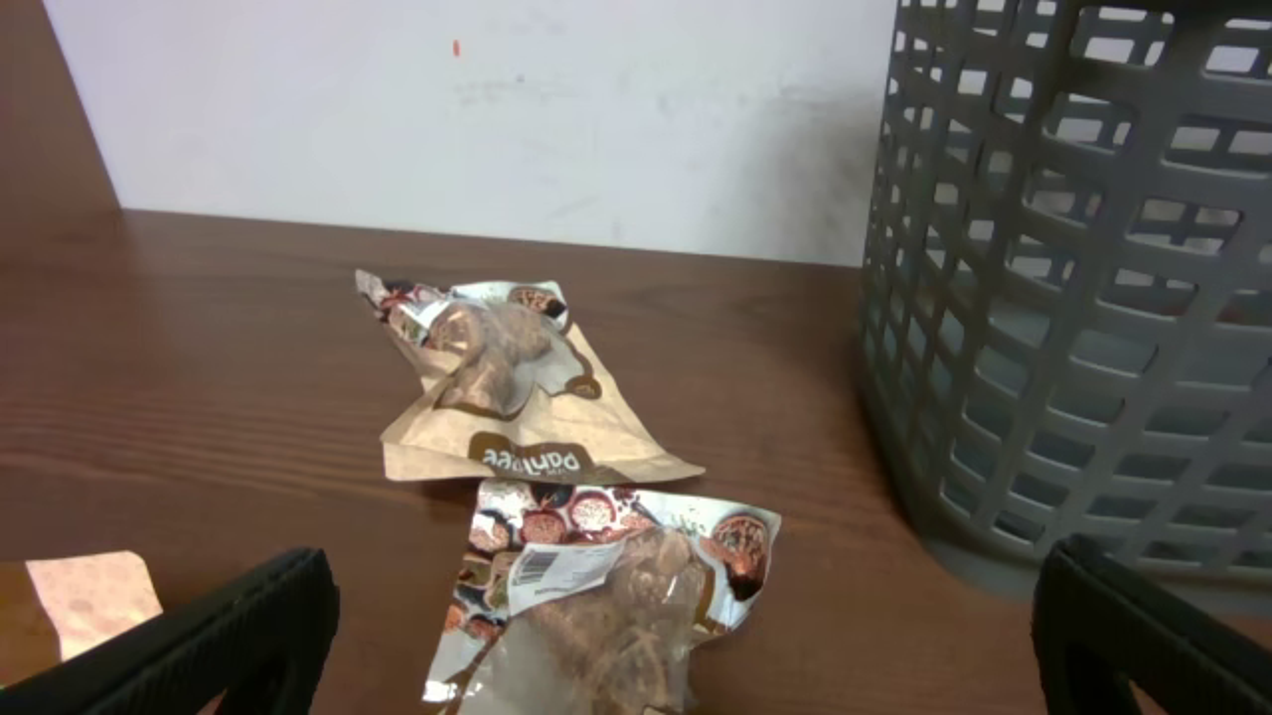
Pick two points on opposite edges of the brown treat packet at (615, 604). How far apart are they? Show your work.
Actual size ≈ 12.0 cm
Edges: (453, 595), (745, 612)
Apparent size = √((745 - 453)² + (612 - 595)²) = 292 px
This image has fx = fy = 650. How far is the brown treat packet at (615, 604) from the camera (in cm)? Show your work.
Depth = focal length × actual size / apparent size = 650 × 12.0 / 292 = 26.7 cm
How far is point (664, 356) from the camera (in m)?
0.46
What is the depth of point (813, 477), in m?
0.36
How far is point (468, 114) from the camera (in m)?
0.57
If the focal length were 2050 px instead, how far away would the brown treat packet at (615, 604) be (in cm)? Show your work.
Depth = focal length × actual size / apparent size = 2050 × 12.0 / 292 = 84.2 cm
